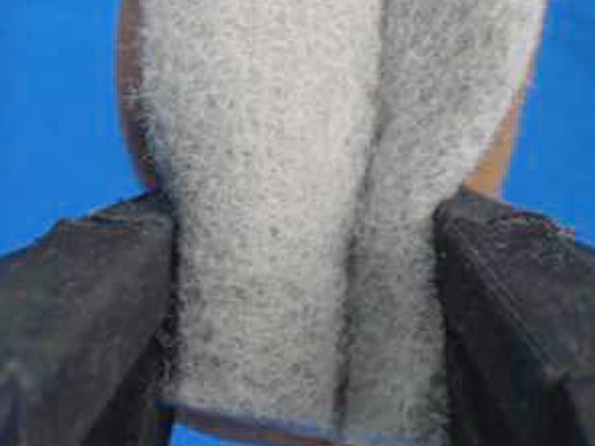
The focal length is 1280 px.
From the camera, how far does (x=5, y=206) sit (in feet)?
0.90

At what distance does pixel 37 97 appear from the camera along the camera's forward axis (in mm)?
280

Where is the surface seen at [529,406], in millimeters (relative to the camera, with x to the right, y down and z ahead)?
(17, 14, 98)

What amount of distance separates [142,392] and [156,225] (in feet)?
0.06

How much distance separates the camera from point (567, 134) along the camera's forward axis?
0.28m

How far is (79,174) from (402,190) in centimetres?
15.1

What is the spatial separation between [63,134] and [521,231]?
16.5cm

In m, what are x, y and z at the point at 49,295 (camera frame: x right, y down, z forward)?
(-0.021, 0.006, 0.110)

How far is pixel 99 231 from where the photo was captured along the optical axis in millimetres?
127

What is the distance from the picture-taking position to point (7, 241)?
273 mm

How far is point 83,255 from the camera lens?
0.12 meters

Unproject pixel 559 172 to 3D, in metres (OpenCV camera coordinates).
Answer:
(0.057, -0.011, 0.281)

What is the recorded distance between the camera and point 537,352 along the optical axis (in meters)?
0.10

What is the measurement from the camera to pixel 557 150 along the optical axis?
28.2 cm

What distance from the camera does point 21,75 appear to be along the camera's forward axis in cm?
28.1
